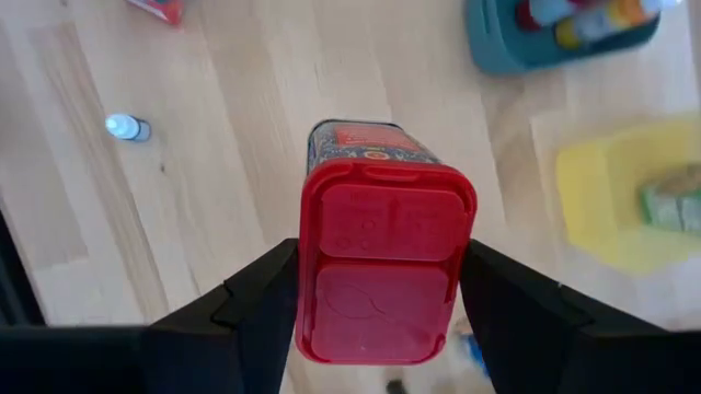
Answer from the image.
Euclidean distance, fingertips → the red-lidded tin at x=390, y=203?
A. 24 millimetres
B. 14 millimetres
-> A.
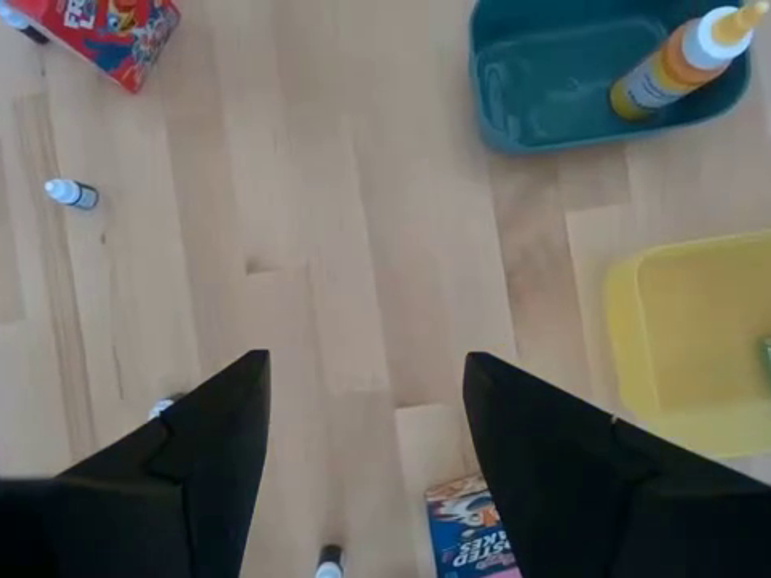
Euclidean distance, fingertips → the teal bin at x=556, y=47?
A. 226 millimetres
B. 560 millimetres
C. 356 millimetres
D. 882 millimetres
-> C.
